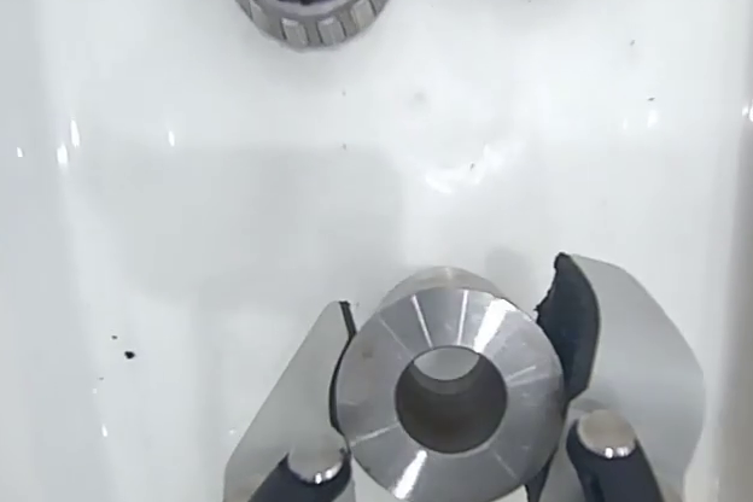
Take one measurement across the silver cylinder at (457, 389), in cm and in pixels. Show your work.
Physical size ≈ 3.9 cm
Edges: (382, 485), (520, 309)
Size in pixels = √((520 − 382)² + (485 − 309)²) = 224 px
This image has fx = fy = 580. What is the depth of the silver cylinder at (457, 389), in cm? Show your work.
Distance = focal length × physical size ÷ size in pixels = 580 × 3.9 ÷ 224 = 10.1 cm
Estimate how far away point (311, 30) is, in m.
0.124
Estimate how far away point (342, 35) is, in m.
0.128
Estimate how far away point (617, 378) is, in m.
0.094
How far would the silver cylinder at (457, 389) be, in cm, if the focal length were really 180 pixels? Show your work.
Distance = focal length × physical size ÷ size in pixels = 180 × 3.9 ÷ 224 = 3.1 cm
